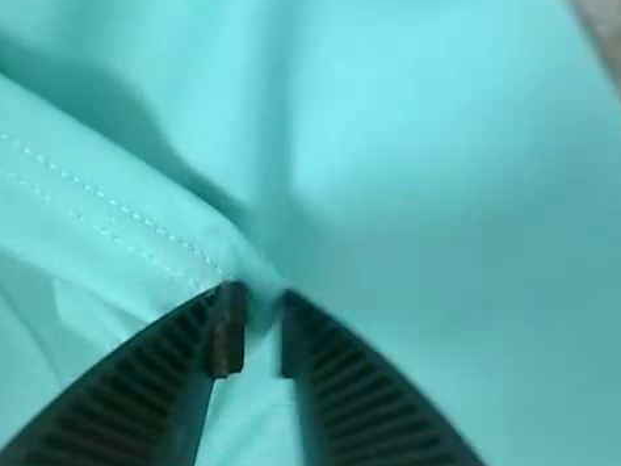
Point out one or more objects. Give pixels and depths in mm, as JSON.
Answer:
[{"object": "teal shirt", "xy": [377, 87], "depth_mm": 129}]

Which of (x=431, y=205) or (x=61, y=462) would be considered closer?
(x=61, y=462)

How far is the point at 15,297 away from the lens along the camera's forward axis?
142mm

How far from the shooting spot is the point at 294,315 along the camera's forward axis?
12.2 cm

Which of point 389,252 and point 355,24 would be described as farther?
point 389,252

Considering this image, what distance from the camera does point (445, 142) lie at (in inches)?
5.34

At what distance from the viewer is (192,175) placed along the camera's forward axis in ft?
0.427

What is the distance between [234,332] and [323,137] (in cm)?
4.7

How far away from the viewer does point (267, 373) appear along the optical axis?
145 millimetres

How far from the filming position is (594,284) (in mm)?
154

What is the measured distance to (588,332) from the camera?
0.160 metres

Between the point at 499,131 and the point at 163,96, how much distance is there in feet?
0.246

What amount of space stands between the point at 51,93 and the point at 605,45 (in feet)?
0.389

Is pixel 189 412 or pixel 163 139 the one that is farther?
pixel 163 139

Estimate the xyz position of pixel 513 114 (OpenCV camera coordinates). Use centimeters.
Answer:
(4.5, -2.6, 13.3)

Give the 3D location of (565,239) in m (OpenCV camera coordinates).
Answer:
(0.062, 0.001, 0.148)

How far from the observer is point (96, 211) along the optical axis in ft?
0.434
